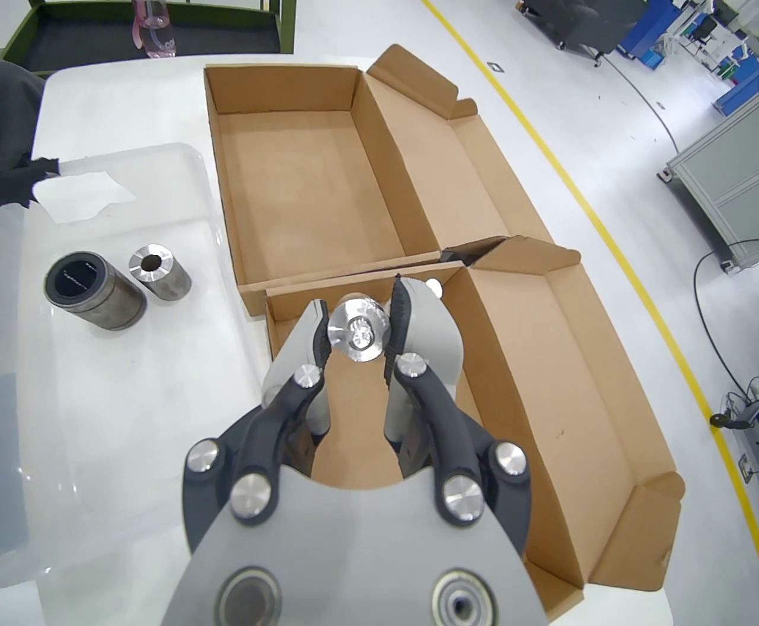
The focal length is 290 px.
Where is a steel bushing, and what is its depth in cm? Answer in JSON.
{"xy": [160, 272], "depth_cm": 25.9}
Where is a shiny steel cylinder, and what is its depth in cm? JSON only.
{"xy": [355, 339], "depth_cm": 11.5}
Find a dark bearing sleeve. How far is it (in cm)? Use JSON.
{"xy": [95, 291], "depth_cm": 22.1}
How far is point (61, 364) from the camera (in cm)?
25.4
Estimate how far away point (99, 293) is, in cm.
22.4
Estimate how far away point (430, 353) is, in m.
0.100
